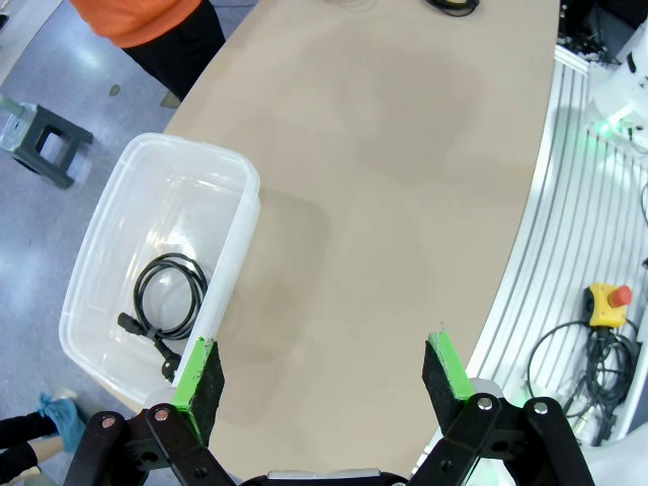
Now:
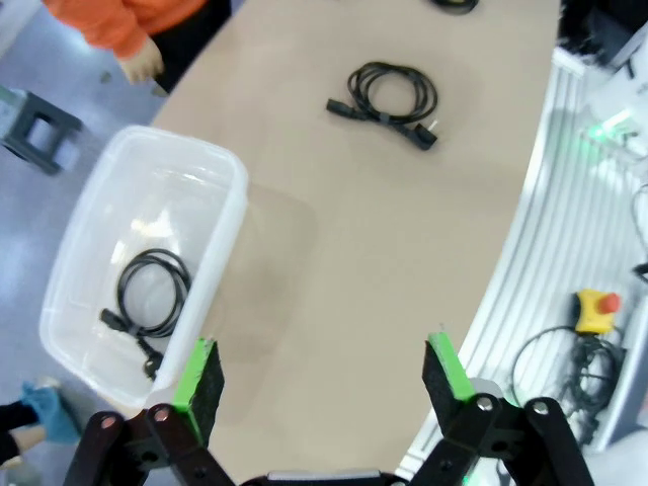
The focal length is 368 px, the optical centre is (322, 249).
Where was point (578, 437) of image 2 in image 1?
[594, 433]
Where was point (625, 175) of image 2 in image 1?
[632, 169]
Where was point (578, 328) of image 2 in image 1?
[592, 323]
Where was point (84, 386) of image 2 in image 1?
[102, 394]
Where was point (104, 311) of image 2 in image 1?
[122, 315]
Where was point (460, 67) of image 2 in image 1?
[464, 68]
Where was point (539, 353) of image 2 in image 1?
[554, 349]
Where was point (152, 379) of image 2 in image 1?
[170, 379]
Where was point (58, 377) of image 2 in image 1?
[75, 388]
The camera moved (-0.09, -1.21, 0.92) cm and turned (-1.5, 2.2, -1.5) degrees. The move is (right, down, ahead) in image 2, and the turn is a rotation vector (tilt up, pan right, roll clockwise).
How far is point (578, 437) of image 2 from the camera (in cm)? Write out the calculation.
Match in image 1: (594, 433)
Lens distortion: too large to triangulate
Depth by eye: about 55.0 cm
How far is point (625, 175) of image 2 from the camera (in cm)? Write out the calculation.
Match in image 1: (632, 169)
Lens distortion: too large to triangulate
Depth by eye: about 65.2 cm
